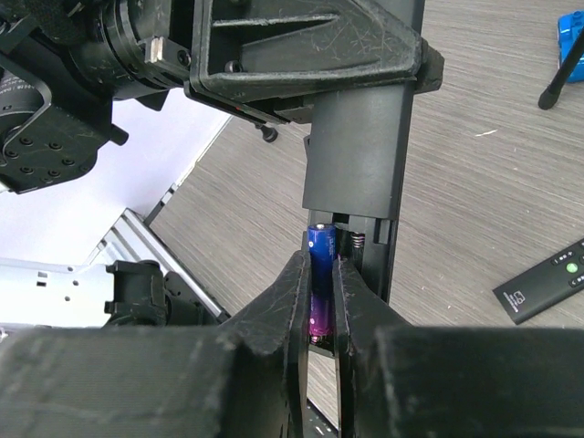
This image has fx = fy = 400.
How far does the camera sit from the spot at (x=557, y=172)?
a) 1062 millimetres b) 1749 millimetres c) 645 millimetres d) 392 millimetres
Answer: d) 392 millimetres
Please identify which of the spot at (x=73, y=289) and the spot at (x=128, y=250) is nearest the camera.
a) the spot at (x=128, y=250) b) the spot at (x=73, y=289)
Answer: b) the spot at (x=73, y=289)
How far does the spot at (x=380, y=303) lie from the point of view of this shot?
a) 171 millimetres b) 94 millimetres c) 311 millimetres
Answer: b) 94 millimetres
What's the z-distance of the spot at (x=116, y=193) from the camera?
a) 1656 millimetres b) 760 millimetres
Answer: b) 760 millimetres
For the spot at (x=9, y=172) and the spot at (x=170, y=22), which is farther from the camera?
a) the spot at (x=9, y=172) b) the spot at (x=170, y=22)
Answer: a) the spot at (x=9, y=172)
